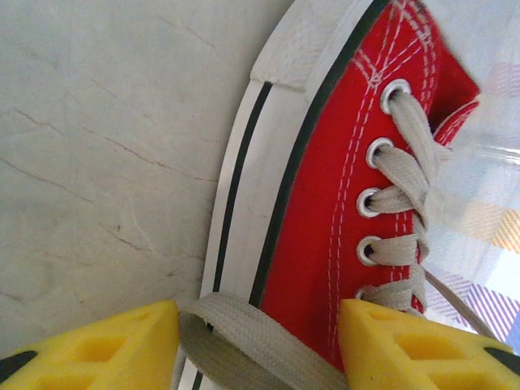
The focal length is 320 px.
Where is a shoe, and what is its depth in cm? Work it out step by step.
Position in the image: (320, 219)
Endpoints: (227, 146), (426, 197)
Apparent size = sqrt((426 - 227)**2 + (197 - 146)**2) = 205 px
True size ~ 6.2 cm
Depth = focal length * true size / apparent size = 320 * 6.2 / 205 = 9.7 cm
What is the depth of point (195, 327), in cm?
9.5
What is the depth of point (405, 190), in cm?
9.5
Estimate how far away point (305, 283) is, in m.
0.095
